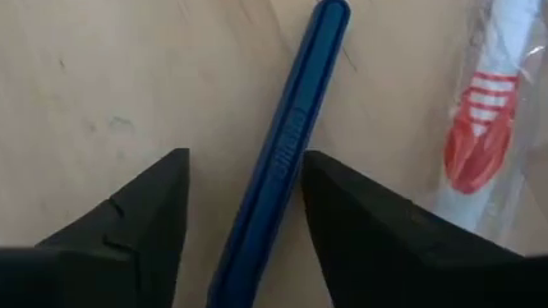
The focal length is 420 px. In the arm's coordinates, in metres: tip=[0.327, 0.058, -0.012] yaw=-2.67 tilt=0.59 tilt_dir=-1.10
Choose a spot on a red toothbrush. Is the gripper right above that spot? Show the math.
Red toothbrush: pixel (500, 81)
Where the gripper would land: (255, 166)
Error right in the picture ≈ 0.066 m
Error up in the picture ≈ 0.022 m
Picture right, in the arm's axes = (cos(yaw), sin(yaw)) = (cos(-2.67), sin(-2.67)) = (-0.891, -0.454)
Picture up, in the arm's axes = (-sin(yaw), cos(yaw)) = (0.454, -0.891)
Move = error right * picture right + error up * picture up = 0.066 * (-0.891, -0.454) + 0.022 * (0.454, -0.891) = (-0.049, -0.050) m
Goal = tip + move = (0.327, 0.058) + (-0.049, -0.050) = (0.278, 0.008) m
Length of the move = sqrt((-0.049)^2 + (-0.050)^2) = 0.070 m
Lined up (within 0.02 m)? 0.070 >= 0.02, so no
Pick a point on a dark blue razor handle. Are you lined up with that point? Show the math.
Dark blue razor handle: pixel (289, 129)
Where the gripper would land: (255, 166)
Error right in the picture ≈ 0.009 m
Error up in the picture ≈ 0.008 m
Picture right, in the arm's axes = (cos(yaw), sin(yaw)) = (cos(-2.67), sin(-2.67)) = (-0.891, -0.454)
Picture up, in the arm's axes = (-sin(yaw), cos(yaw)) = (0.454, -0.891)
Move = error right * picture right + error up * picture up = 0.009 * (-0.891, -0.454) + 0.008 * (0.454, -0.891) = (-0.004, -0.011) m
Goal = tip + move = (0.327, 0.058) + (-0.004, -0.011) = (0.323, 0.047) m
Length of the move = sqrt((-0.004)^2 + (-0.011)^2) = 0.012 m
Lined up (within 0.02 m)? 0.012 < 0.02, so yes
